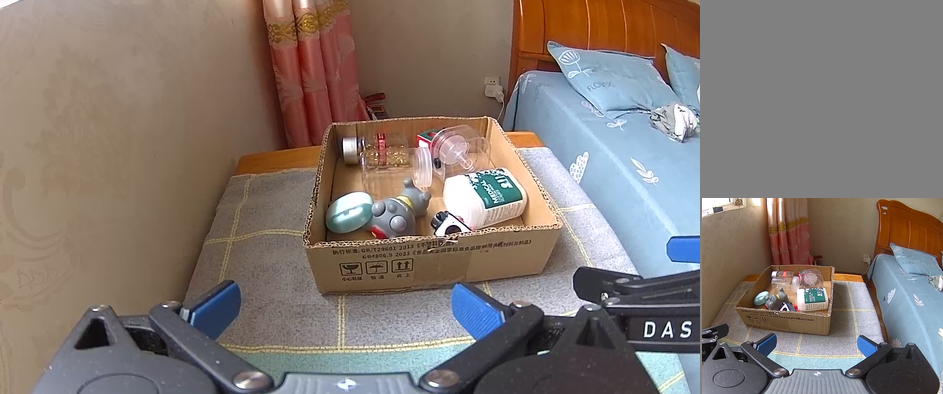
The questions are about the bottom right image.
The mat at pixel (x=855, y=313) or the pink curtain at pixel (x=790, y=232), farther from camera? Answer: The pink curtain.
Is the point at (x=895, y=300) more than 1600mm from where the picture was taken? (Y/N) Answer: N.
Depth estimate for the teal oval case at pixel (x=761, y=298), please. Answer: 347mm.
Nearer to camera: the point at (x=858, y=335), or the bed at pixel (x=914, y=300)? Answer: The point at (x=858, y=335).
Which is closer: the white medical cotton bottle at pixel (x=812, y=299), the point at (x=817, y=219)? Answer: The white medical cotton bottle at pixel (x=812, y=299).
